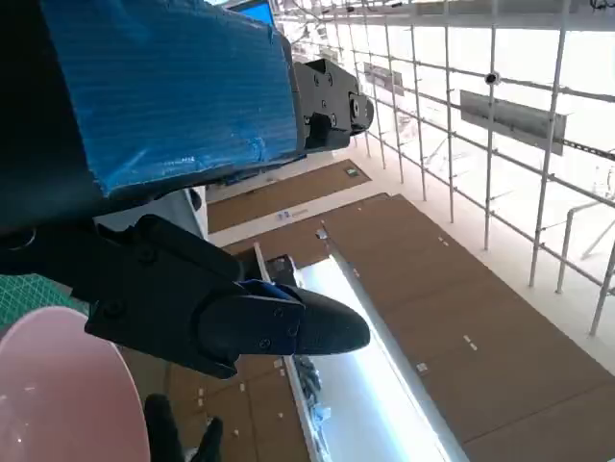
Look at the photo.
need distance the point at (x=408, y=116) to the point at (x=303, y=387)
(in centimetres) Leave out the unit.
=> 324
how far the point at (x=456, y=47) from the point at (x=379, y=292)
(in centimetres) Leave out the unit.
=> 224
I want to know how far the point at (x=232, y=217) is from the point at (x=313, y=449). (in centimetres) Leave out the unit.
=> 270
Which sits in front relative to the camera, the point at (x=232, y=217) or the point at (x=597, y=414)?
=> point at (x=597, y=414)
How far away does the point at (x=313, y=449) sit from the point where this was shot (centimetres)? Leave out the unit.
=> 195
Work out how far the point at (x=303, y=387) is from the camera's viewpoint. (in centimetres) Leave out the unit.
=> 236
